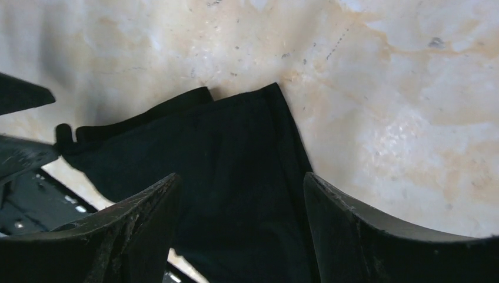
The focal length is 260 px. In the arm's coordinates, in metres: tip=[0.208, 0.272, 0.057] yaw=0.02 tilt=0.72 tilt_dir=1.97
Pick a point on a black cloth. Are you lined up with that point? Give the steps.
Black cloth: pixel (228, 142)
Going straight down, the gripper lands at: (261, 160)
Error right in the image ≈ -0.025 m
Error up in the image ≈ 0.012 m
Image right, in the arm's axes = (cos(yaw), sin(yaw)) = (cos(0.02), sin(0.02)) = (1.000, 0.020)
Image up, in the arm's axes = (-sin(yaw), cos(yaw)) = (-0.020, 1.000)
Move = error right · image right + error up · image up = -0.025 · (1.000, 0.020) + 0.012 · (-0.020, 1.000) = (-0.025, 0.011) m
Target = tip + move = (0.208, 0.272) + (-0.025, 0.011) = (0.183, 0.283) m
Length of the move = √((-0.025)² + 0.011²) = 0.027 m
Lined up (within 0.02 m)? 0.027 ≥ 0.02, so no
